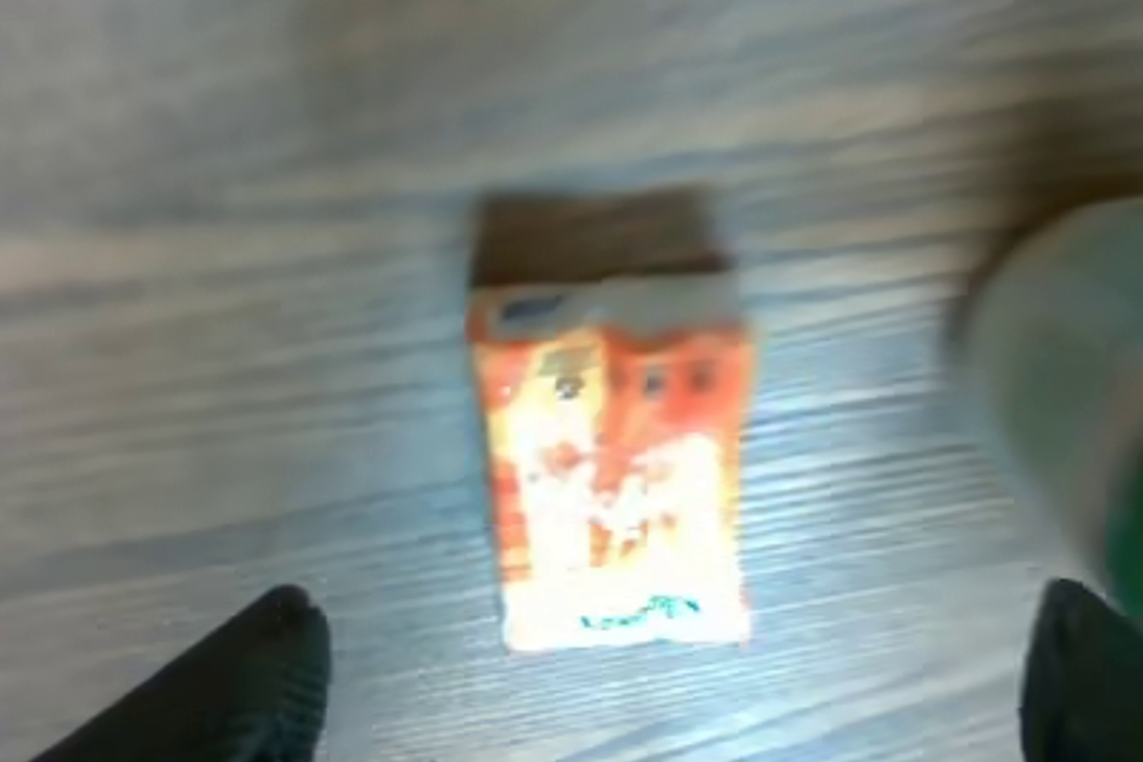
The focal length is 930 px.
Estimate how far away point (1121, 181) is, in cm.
18.4
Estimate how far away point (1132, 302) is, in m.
0.156
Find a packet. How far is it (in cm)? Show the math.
Position in the image: (611, 359)
Opposite edges: (491, 468), (738, 457)
Size in the image = √((738 − 491)² + (468 − 457)²) = 247 px
Physical size ≈ 4.4 cm
Depth = focal length × physical size ÷ size in the image = 930 × 4.4 ÷ 247 = 16.6 cm
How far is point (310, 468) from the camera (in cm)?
19.5
